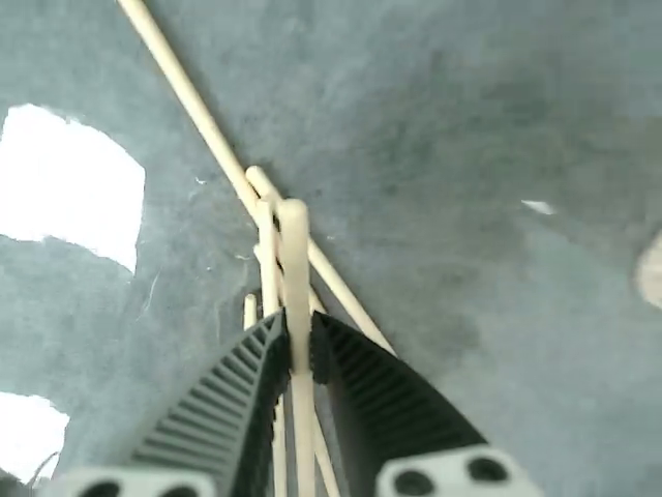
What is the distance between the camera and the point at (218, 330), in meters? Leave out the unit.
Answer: 0.192
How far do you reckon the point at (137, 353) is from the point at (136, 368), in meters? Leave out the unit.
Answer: 0.007
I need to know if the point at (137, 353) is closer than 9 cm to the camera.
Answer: nope
